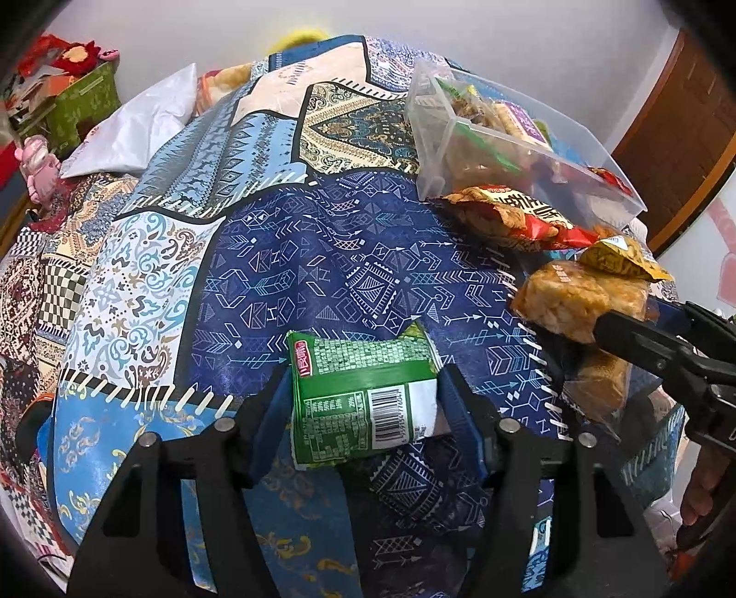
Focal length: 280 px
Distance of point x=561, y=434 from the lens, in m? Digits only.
0.109
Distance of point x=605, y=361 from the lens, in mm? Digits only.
104
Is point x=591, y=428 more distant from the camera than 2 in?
Yes.
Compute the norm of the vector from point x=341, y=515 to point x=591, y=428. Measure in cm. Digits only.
13.8
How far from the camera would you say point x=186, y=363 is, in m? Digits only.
0.117
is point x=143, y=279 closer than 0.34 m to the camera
Yes.
